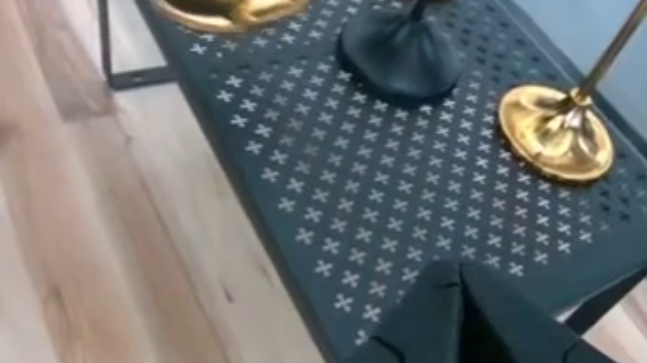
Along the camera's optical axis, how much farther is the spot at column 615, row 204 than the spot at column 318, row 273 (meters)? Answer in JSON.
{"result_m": 0.060}
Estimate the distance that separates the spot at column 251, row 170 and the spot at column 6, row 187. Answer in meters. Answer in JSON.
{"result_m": 0.200}
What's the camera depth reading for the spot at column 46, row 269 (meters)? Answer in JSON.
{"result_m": 0.352}
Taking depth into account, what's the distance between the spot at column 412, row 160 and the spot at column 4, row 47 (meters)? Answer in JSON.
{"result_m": 0.321}
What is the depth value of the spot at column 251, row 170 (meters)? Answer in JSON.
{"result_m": 0.251}
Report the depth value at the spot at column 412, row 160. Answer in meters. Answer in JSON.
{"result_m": 0.274}
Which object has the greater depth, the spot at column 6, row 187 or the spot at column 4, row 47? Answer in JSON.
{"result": "spot at column 4, row 47"}
